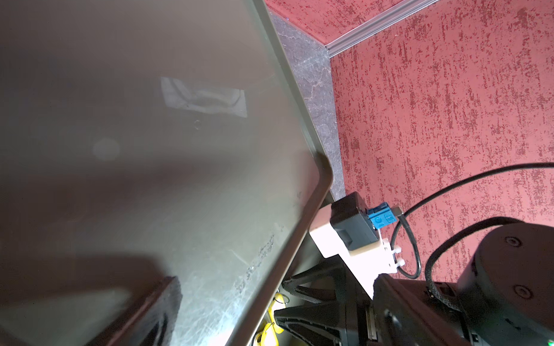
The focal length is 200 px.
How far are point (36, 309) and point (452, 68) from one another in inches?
31.38

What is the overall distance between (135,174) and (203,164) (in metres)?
0.03

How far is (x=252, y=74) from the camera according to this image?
14.5cm

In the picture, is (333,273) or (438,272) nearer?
(333,273)

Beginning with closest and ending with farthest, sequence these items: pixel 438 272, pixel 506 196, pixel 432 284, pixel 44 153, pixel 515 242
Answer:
1. pixel 44 153
2. pixel 515 242
3. pixel 432 284
4. pixel 506 196
5. pixel 438 272

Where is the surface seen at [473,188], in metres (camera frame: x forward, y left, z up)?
(0.546, -0.527, -0.040)

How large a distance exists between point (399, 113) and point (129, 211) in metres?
0.74

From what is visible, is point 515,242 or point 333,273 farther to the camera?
point 333,273

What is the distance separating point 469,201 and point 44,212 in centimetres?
77.8

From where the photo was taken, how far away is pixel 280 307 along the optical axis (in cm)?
22.6

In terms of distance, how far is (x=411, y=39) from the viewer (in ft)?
1.97

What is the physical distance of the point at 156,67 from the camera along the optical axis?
99mm

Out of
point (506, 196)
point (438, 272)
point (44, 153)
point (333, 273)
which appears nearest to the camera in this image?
point (44, 153)

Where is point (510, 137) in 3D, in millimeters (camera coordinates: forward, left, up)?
(494, -567, 81)

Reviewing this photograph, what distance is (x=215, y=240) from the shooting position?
0.12 metres

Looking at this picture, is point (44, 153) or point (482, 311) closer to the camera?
point (44, 153)

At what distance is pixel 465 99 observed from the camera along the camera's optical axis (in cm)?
53.8

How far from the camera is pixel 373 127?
0.69m

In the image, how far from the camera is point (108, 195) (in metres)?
0.08

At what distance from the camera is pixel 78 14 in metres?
0.08

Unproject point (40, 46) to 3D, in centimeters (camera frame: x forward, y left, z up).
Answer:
(7.1, 8.5, 4.3)

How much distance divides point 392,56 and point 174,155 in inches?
29.70

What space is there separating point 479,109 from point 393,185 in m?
0.28
